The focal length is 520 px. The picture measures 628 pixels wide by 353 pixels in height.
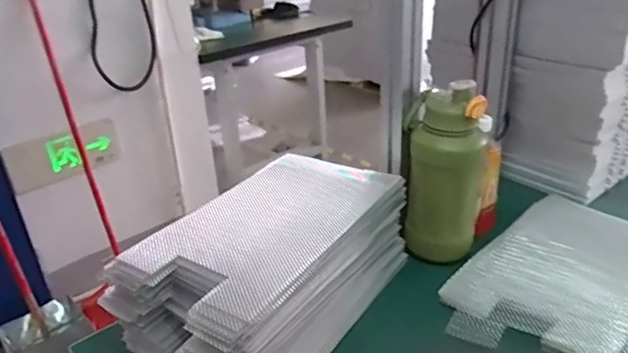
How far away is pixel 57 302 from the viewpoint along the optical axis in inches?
65.85

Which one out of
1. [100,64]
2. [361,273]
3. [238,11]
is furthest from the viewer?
[238,11]

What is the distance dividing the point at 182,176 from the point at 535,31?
1.60m

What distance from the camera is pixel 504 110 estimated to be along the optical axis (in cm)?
89.8

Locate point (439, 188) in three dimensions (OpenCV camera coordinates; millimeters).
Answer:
(166, 16, 691)

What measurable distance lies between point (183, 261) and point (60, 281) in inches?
51.70

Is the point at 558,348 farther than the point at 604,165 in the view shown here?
No

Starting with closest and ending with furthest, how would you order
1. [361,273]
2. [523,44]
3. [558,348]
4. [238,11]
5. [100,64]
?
[558,348] → [361,273] → [523,44] → [100,64] → [238,11]

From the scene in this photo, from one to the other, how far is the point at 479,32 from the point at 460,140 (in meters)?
0.27

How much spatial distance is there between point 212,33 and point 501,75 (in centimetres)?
156.9

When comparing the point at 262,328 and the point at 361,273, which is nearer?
the point at 262,328

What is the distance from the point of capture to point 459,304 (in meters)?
0.65

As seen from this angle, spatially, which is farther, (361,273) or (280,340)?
(361,273)

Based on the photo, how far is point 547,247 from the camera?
2.345 feet

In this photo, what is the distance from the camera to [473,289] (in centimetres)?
66.3

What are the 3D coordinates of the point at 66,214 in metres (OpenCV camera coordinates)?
(-0.778, 0.118, 1.641)

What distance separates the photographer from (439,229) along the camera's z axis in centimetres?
70.7

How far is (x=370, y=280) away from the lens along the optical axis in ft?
2.25

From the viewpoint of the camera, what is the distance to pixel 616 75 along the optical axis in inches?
30.54

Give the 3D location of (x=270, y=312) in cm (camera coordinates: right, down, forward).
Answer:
(-4.3, 13.4, 51.4)

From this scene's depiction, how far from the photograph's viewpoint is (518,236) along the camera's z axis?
74.2cm

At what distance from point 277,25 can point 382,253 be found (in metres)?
1.98

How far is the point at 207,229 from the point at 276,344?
7.78 inches
